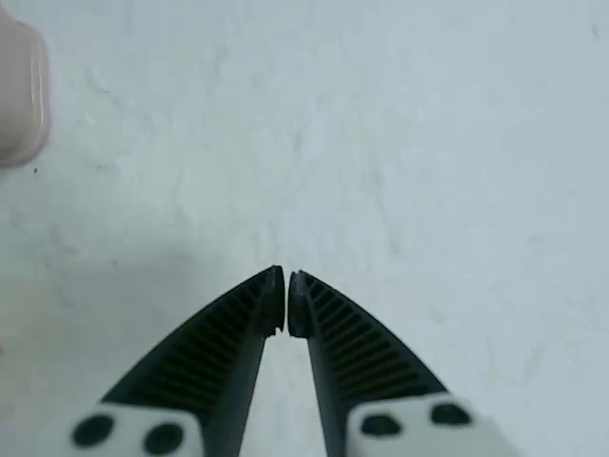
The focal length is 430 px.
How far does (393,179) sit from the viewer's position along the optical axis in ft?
0.700

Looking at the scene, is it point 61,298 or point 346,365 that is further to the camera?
point 61,298

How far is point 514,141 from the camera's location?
219mm

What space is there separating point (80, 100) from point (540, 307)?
24.6cm

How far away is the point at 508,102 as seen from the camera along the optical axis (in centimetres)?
22.3

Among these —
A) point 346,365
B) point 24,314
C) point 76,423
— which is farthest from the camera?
point 24,314

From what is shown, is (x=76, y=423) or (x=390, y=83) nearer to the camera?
(x=76, y=423)

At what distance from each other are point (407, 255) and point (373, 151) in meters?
0.055

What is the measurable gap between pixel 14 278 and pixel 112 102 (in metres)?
0.095

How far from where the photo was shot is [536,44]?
23.0 cm

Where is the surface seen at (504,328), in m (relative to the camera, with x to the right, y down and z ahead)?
(0.090, 0.047, 0.202)

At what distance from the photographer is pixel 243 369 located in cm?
9.9

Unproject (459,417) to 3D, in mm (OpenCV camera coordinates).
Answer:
(25, 32, 73)

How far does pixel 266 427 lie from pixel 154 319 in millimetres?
70

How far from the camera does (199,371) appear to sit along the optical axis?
9.0 centimetres

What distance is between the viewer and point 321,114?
0.715 feet

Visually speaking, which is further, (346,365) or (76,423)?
(346,365)

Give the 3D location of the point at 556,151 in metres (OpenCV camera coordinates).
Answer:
(0.124, -0.039, 0.219)

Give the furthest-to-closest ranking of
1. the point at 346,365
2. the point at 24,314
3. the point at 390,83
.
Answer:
the point at 390,83
the point at 24,314
the point at 346,365

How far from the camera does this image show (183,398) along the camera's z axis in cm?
8.2

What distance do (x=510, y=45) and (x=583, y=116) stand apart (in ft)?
0.175

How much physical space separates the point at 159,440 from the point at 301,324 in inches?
2.26

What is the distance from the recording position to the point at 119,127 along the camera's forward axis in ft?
0.696
